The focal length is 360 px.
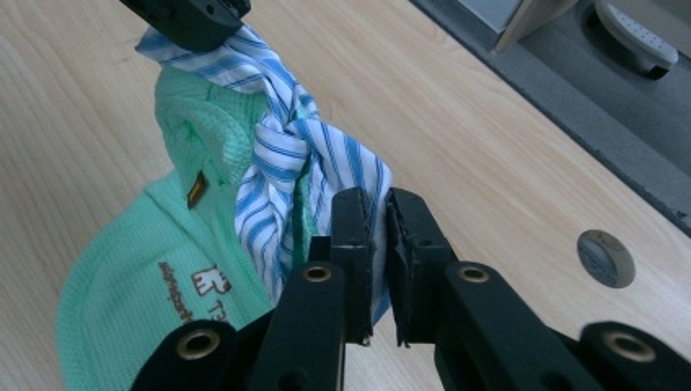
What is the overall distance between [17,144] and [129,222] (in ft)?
0.358

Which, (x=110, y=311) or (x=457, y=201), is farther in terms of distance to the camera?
(x=457, y=201)

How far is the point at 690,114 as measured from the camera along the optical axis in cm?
128.2

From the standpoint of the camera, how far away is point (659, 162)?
1143mm

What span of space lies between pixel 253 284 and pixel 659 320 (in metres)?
0.298

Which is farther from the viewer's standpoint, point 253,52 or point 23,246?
point 23,246

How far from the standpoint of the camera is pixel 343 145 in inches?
3.65

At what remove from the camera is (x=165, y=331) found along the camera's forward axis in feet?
0.681

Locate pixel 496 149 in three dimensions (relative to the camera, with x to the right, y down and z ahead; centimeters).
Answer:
(13.7, -4.2, 32.1)

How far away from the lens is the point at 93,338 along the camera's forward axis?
202mm

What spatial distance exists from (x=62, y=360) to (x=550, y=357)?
9.71 inches

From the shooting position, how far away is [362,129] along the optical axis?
308 mm

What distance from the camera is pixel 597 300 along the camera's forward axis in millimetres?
265

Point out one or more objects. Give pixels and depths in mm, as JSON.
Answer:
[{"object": "cap", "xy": [139, 281], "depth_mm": 217}, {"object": "striped cloth", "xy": [277, 163], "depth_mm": 100}]

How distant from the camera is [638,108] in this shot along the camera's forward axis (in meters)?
1.258

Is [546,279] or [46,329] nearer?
[46,329]

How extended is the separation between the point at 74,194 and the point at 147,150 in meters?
0.056

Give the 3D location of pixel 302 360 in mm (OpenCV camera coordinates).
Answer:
(-6, 23, 49)
